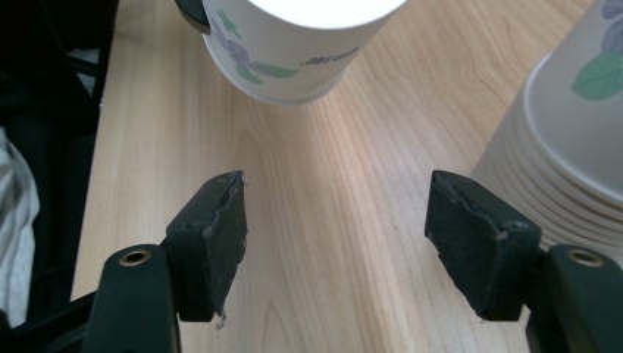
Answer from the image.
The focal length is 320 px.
The held cup @ x=294, y=44 is at a depth of 7.5 centimeters.
The spot at x=350, y=337 lies at a distance from the held cup @ x=294, y=44 of about 14.9 centimeters.
Of the spot at x=473, y=269 and the spot at x=59, y=138, the one with the larger depth is the spot at x=59, y=138.
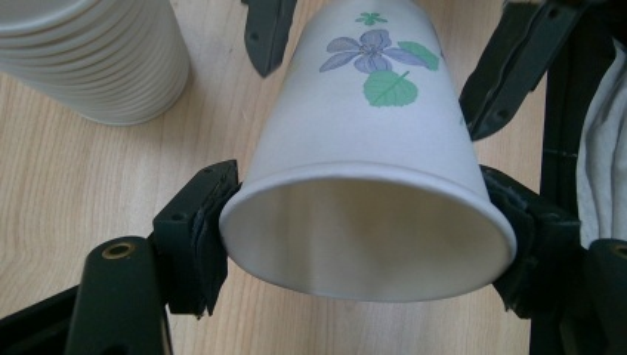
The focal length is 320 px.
The cup @ x=363, y=111 is at a depth of 5.8 centimeters.
The cup @ x=363, y=111 lies at a distance from the spot at x=389, y=76 of about 1.4 centimeters.
Of the spot at x=173, y=105 and the spot at x=129, y=266, the one with the larger depth is the spot at x=173, y=105.
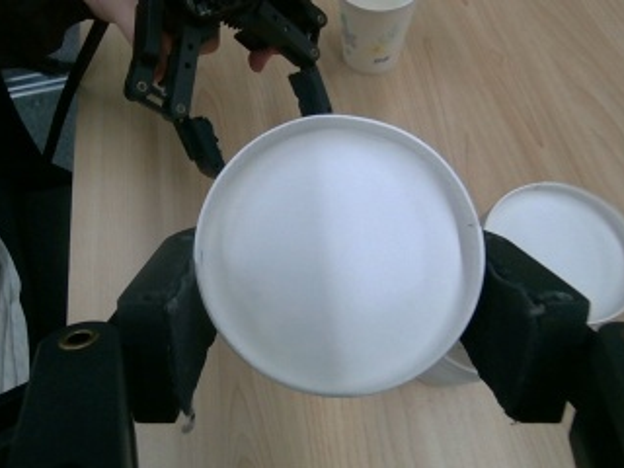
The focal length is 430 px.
The single upright printed cup @ x=377, y=32 is at a depth of 35.3 centimeters.
The spot at x=139, y=429 lies at a distance from the single upright printed cup @ x=377, y=32 of about 35.7 centimeters.
Of the spot at x=279, y=431 and the spot at x=86, y=344, the one with the larger depth is the spot at x=279, y=431.
